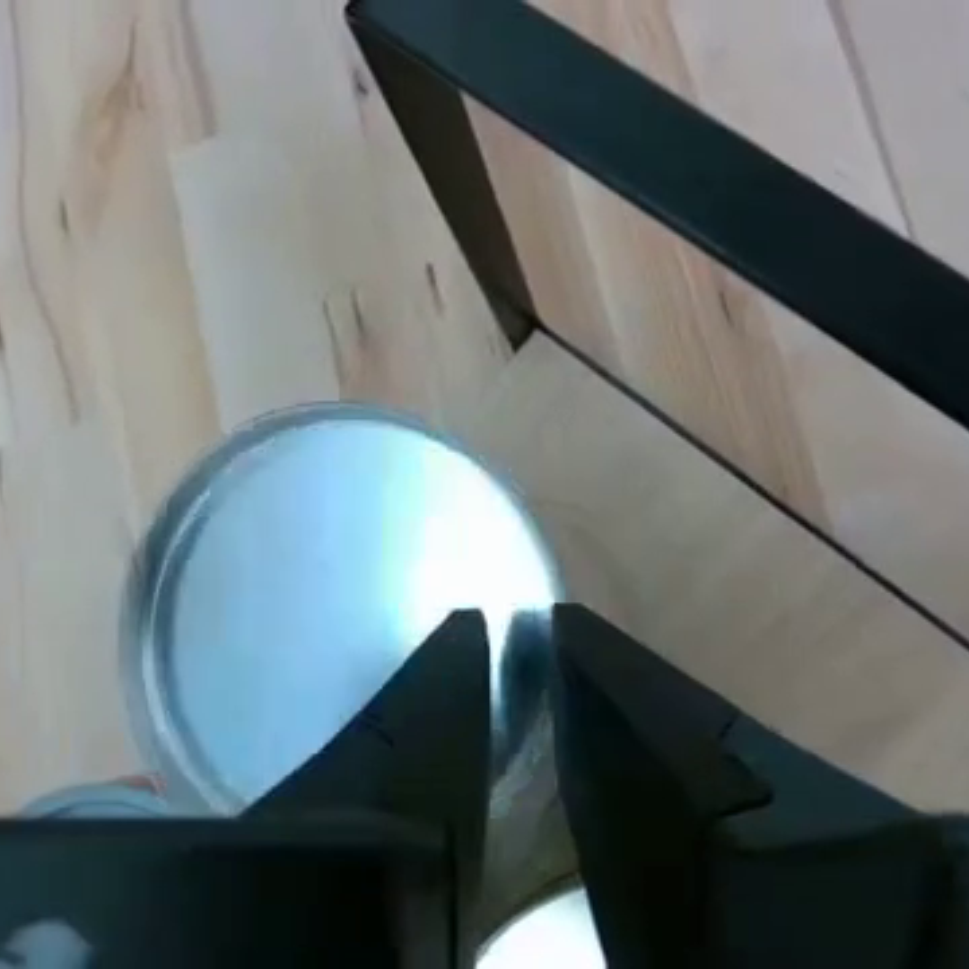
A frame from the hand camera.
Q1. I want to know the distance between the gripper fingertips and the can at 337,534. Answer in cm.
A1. Approx. 3.4 cm.

